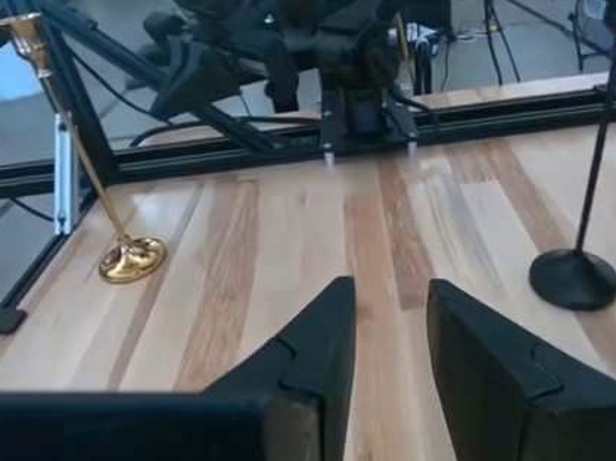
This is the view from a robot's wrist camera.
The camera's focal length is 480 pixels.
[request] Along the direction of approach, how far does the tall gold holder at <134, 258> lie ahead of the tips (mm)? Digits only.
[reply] 339
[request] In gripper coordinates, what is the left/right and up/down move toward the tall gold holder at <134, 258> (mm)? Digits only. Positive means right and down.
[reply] -224, 153
